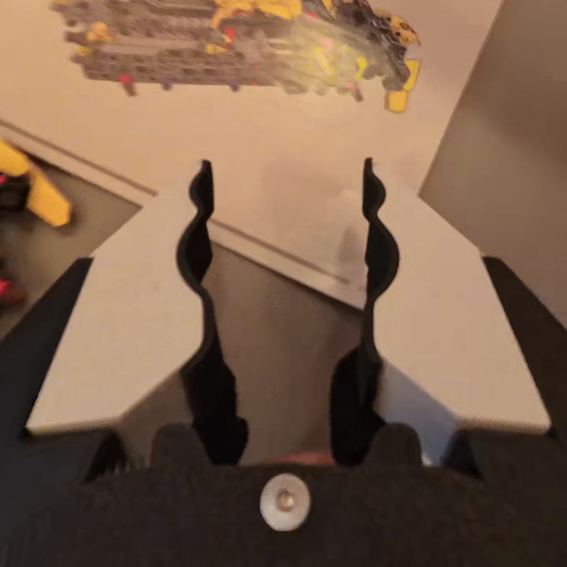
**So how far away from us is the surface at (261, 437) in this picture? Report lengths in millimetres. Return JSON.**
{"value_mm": 190}

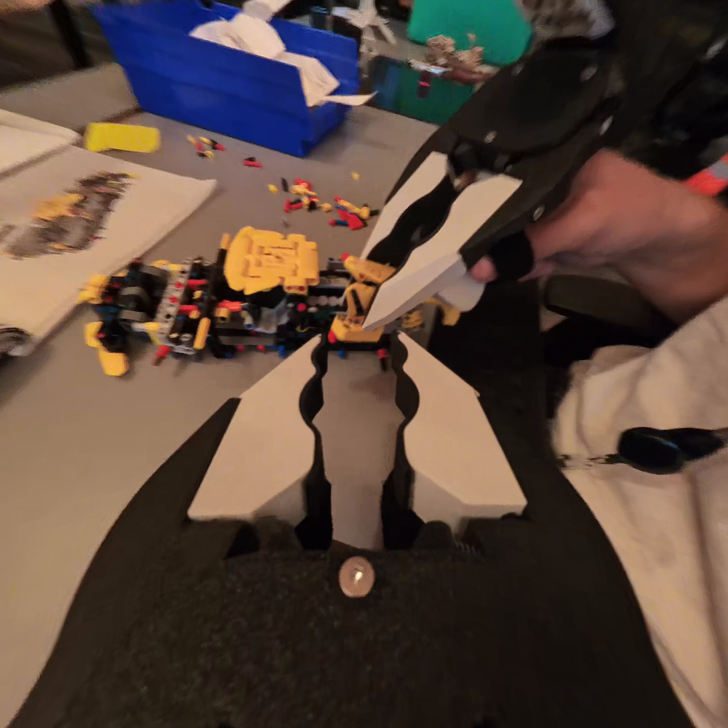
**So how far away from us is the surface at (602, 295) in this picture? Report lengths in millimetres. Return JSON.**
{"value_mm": 393}

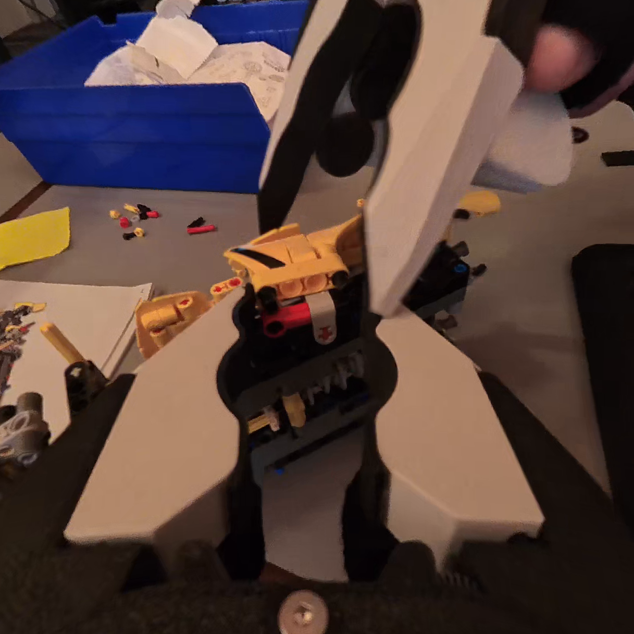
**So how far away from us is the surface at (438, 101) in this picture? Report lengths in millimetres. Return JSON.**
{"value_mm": 94}

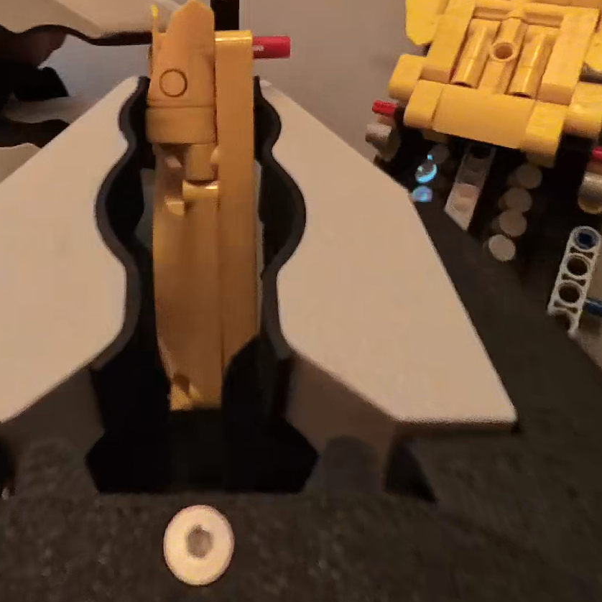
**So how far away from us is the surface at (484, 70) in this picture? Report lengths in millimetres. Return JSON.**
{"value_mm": 168}

